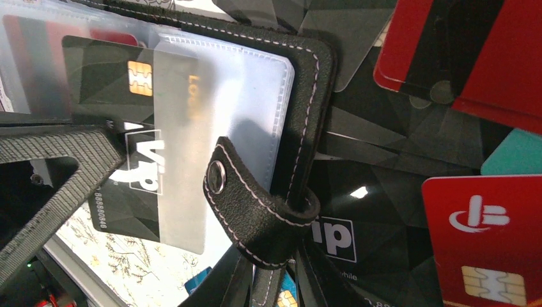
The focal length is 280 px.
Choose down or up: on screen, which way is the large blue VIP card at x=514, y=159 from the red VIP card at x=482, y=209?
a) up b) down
a
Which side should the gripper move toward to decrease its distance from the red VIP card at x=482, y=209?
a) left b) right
b
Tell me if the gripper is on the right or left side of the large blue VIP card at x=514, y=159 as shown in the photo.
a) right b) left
b
